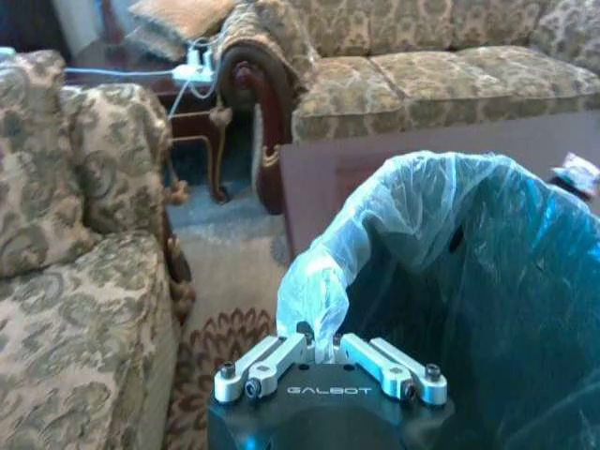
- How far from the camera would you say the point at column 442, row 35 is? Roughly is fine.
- 6 feet
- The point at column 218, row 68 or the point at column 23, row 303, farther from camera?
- the point at column 218, row 68
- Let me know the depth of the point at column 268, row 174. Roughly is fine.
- 5 feet
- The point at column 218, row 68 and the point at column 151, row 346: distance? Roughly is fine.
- 3 feet
